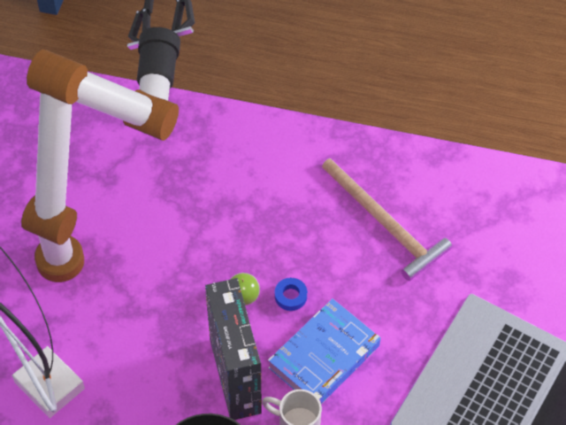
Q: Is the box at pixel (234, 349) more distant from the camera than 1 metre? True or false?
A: true
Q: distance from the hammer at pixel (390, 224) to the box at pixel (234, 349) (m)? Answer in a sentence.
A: It comes to 0.50 metres.
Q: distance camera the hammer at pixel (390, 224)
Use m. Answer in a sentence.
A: I'd say 2.54 metres.
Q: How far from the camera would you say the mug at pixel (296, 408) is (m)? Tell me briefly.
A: 2.35 metres, roughly.
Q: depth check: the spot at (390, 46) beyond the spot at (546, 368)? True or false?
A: true
